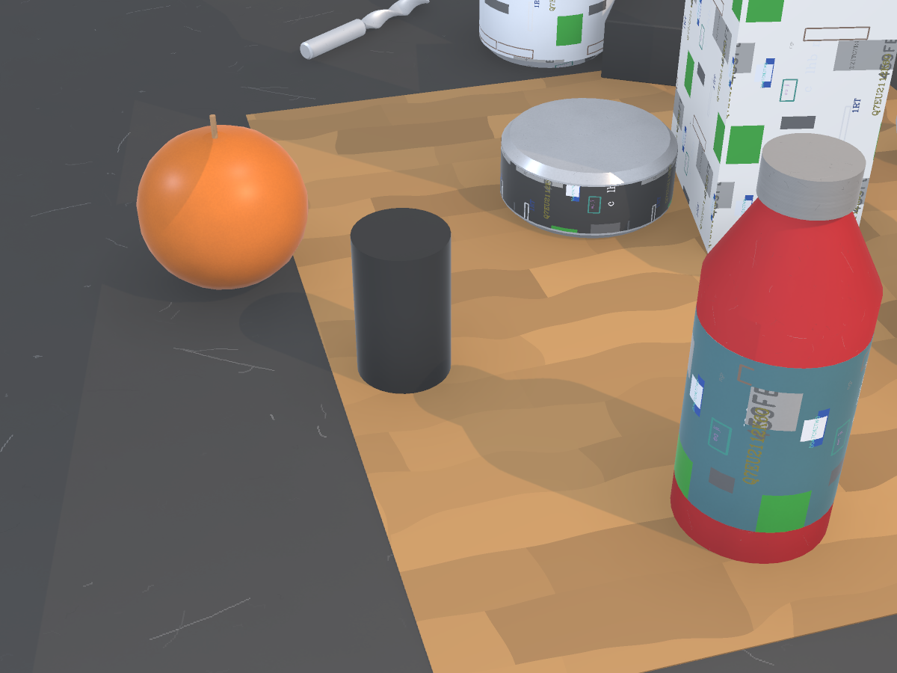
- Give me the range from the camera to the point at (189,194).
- about 0.538 metres
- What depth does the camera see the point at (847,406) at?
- about 0.416 metres
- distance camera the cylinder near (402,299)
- about 0.496 metres
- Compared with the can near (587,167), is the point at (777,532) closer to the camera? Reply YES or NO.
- YES
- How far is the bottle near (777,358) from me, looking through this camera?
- about 0.397 metres
